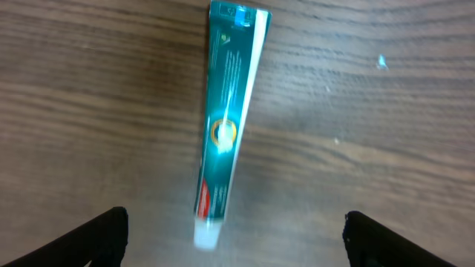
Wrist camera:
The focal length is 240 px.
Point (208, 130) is 1.8 cm above the tabletop.
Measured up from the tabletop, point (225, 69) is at 1.6 cm.
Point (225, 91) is 1.7 cm above the tabletop.
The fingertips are 7.2 cm off the tabletop.
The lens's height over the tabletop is 15.7 cm.
